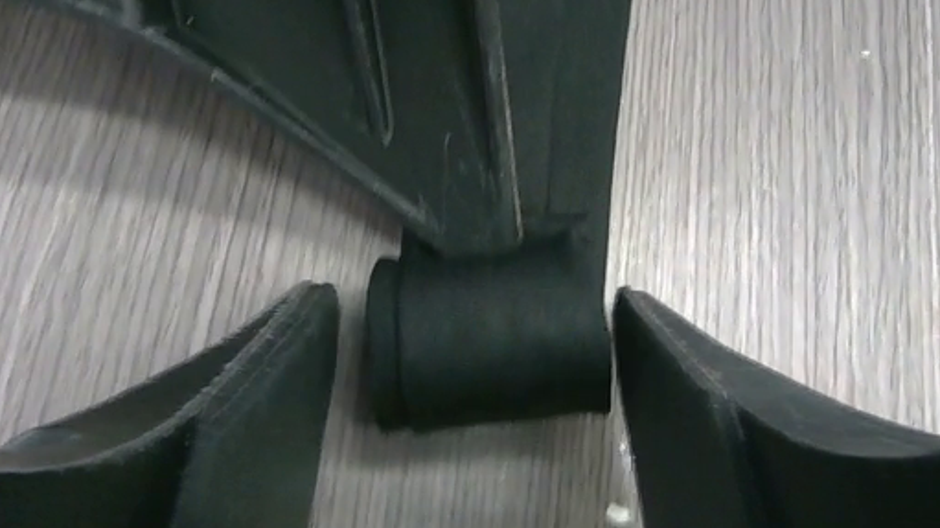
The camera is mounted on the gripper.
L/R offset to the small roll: Right 0.4 cm.
